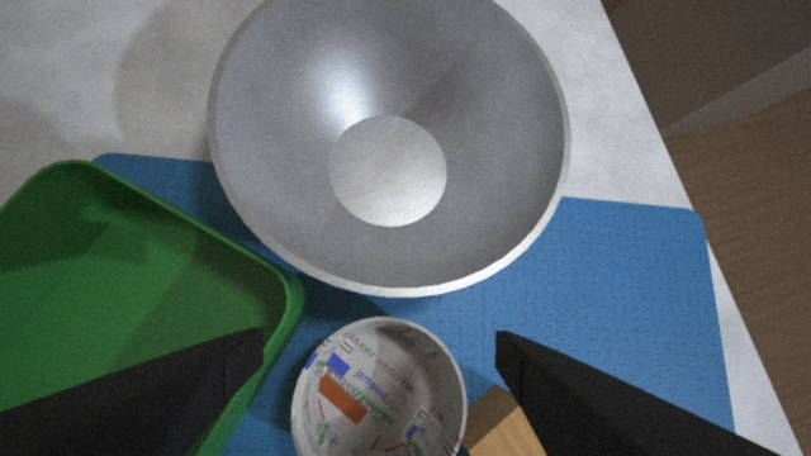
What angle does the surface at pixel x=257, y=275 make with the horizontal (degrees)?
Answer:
0°
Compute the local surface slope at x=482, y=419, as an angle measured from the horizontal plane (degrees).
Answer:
90°
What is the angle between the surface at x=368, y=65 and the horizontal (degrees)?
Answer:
52°
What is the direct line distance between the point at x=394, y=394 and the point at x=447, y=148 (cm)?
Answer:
19.6 centimeters
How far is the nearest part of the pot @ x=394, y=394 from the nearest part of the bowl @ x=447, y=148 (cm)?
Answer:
2.0 centimeters
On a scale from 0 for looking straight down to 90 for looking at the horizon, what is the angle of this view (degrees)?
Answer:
15°
